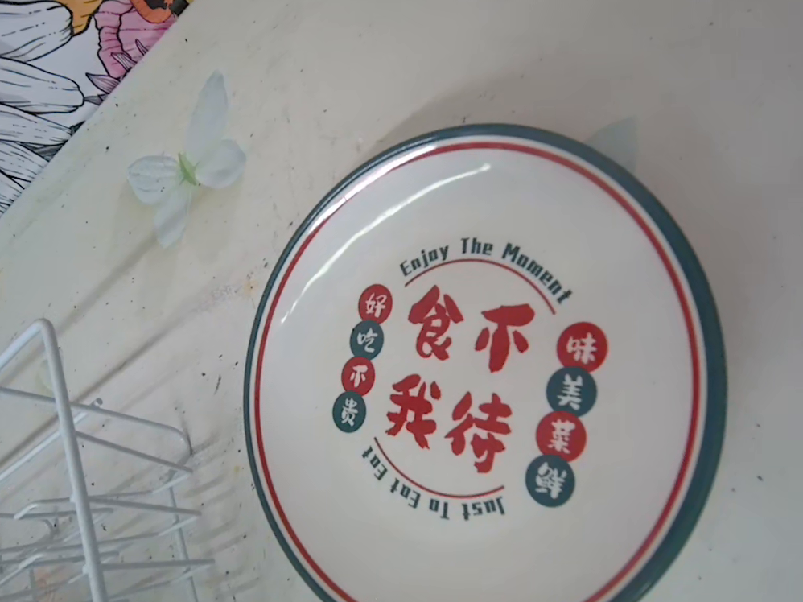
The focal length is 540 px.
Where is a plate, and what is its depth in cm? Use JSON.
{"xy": [485, 352], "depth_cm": 22.7}
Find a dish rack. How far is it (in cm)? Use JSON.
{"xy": [30, 574], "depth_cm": 40.6}
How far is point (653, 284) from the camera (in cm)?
18.8
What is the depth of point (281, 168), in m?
0.325
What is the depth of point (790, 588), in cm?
18.1
